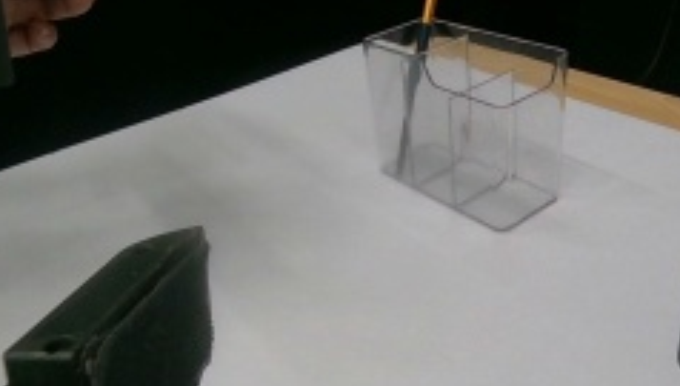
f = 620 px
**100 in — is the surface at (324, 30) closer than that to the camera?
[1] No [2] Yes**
[2]

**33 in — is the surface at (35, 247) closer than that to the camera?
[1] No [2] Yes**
[2]

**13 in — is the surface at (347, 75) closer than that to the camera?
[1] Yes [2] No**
[2]

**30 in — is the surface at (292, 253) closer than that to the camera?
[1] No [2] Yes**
[2]

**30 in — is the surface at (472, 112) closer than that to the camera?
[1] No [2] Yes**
[2]

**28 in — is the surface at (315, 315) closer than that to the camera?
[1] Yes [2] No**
[1]

